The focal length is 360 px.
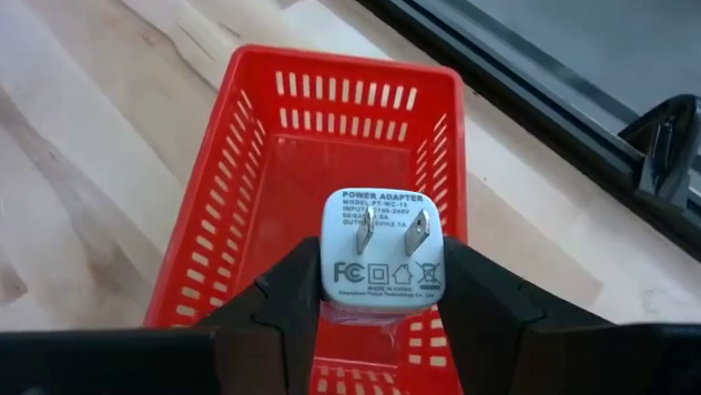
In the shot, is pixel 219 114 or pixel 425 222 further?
pixel 219 114

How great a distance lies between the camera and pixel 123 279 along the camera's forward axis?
0.186 meters

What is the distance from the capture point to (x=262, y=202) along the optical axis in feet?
0.665

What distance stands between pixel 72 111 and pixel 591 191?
0.328 meters

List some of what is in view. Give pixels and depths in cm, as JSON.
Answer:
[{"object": "white power adapter", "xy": [379, 246], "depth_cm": 9.3}, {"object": "red basket", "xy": [274, 163], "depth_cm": 21.2}]

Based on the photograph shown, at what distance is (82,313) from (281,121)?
141 millimetres

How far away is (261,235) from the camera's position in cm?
19.6

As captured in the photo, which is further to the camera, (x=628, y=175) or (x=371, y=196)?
(x=628, y=175)

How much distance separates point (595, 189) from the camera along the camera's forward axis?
223 mm

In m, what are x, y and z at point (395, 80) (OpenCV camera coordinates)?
(0.022, -0.057, 0.176)

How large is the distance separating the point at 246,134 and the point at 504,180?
0.505 ft

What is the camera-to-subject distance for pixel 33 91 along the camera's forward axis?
228 millimetres

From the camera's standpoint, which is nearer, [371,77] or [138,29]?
[371,77]

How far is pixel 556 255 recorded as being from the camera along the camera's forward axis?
0.205 metres

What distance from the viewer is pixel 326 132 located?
21.5 centimetres

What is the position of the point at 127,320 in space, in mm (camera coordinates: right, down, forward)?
(-111, 61, 178)

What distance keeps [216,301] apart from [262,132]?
3.71 inches

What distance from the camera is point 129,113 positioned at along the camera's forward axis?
225 millimetres
